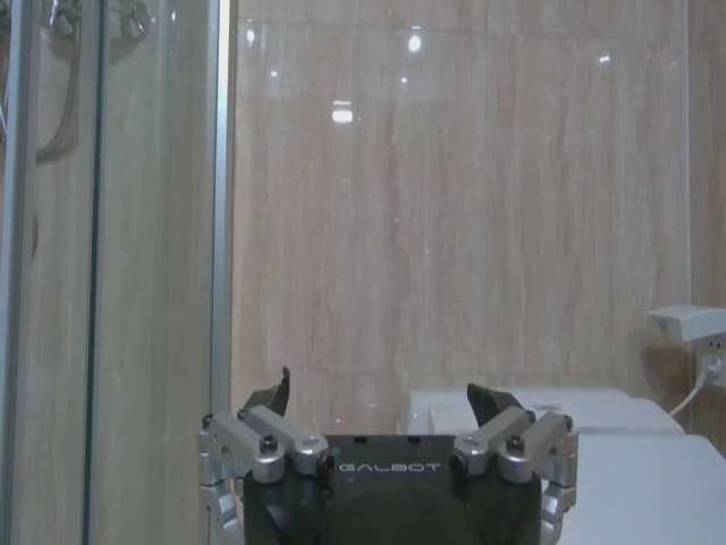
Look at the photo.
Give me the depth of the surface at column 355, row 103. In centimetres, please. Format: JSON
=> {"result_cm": 84.4}
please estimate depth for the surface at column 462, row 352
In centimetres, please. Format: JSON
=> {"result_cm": 81.6}
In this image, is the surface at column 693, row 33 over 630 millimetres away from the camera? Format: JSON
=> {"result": true}
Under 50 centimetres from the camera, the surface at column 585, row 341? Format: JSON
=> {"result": false}
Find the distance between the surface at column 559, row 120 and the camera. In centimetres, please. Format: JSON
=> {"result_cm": 85.5}
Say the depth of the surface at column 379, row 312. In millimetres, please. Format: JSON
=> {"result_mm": 819}
